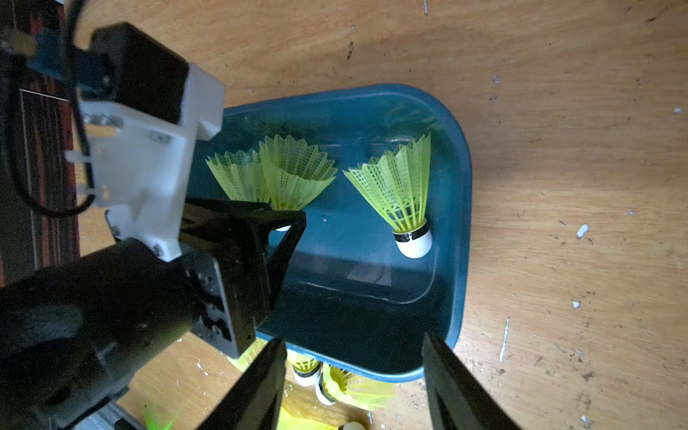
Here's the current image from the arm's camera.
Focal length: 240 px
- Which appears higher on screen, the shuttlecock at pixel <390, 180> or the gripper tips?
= the shuttlecock at pixel <390, 180>
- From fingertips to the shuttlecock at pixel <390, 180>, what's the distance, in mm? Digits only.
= 95
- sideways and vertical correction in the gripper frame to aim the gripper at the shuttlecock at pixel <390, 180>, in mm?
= 27 right; 38 up
